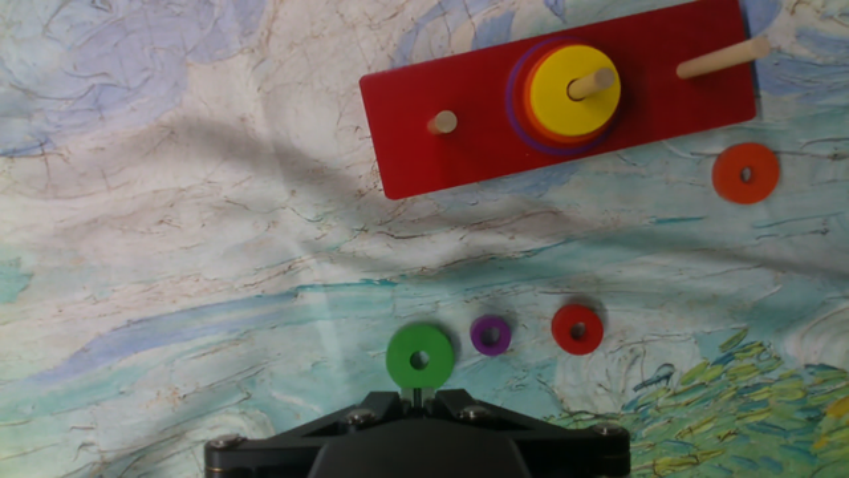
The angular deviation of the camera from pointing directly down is 7 deg.
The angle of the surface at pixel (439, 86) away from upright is 89 deg.
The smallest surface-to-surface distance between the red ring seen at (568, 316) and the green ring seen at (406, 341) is 5.0 cm.
